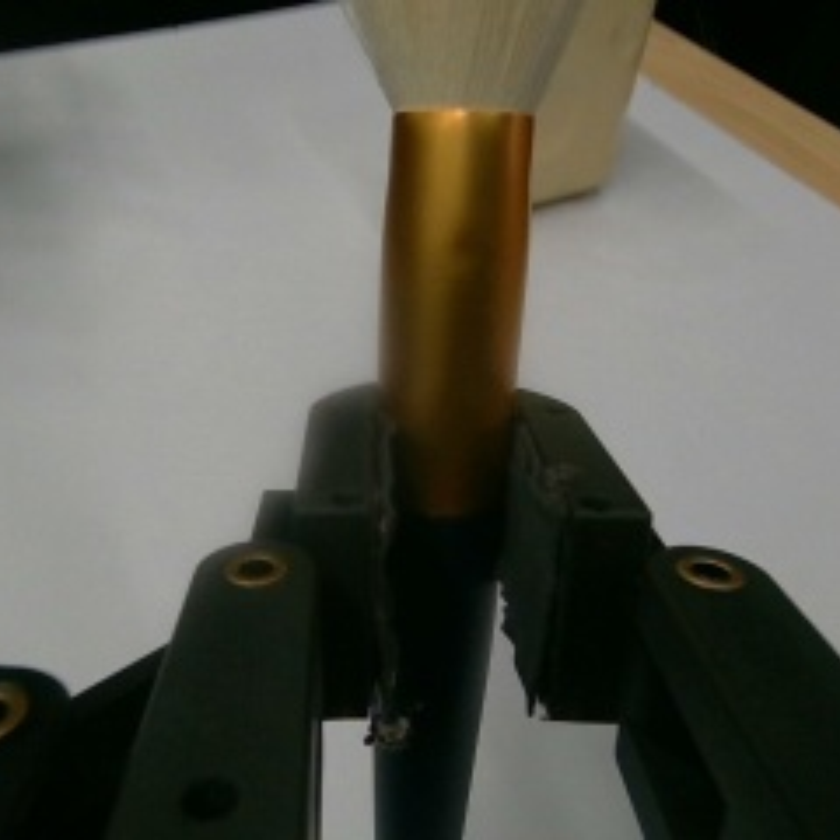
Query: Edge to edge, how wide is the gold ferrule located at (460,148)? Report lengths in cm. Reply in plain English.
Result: It measures about 1.4 centimeters.
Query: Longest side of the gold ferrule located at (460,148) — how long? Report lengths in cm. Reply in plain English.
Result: My estimate is 4.0 centimeters.
